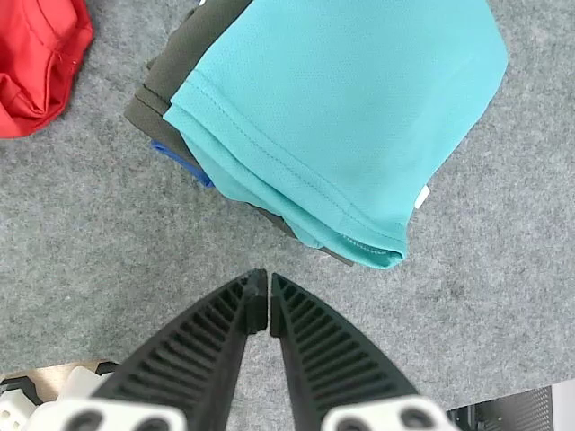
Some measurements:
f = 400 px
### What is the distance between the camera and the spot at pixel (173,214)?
approximately 26 cm

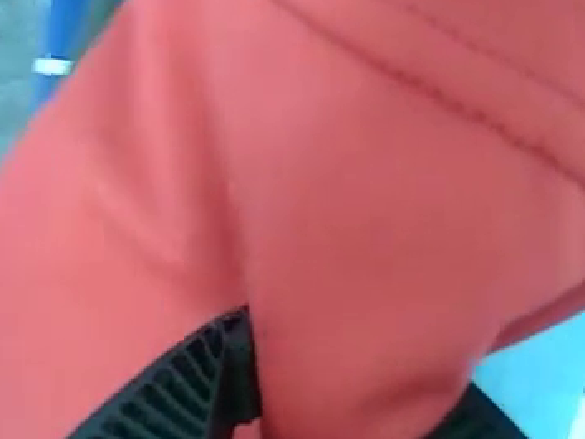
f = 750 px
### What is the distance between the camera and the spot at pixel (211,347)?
approximately 12 cm

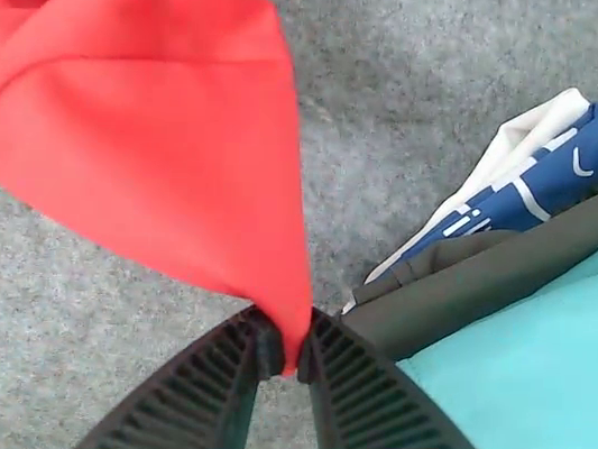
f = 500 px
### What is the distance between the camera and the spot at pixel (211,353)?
approximately 11 cm

